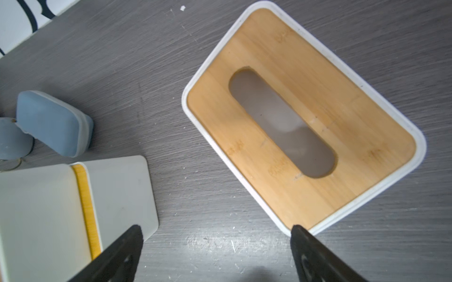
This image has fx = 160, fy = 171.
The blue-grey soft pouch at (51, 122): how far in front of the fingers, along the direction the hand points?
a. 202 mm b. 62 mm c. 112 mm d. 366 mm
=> a.
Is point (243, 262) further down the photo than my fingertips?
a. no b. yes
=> b.
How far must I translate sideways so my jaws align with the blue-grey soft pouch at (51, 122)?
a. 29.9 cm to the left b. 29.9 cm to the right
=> a.
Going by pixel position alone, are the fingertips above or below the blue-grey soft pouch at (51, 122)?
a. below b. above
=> a.
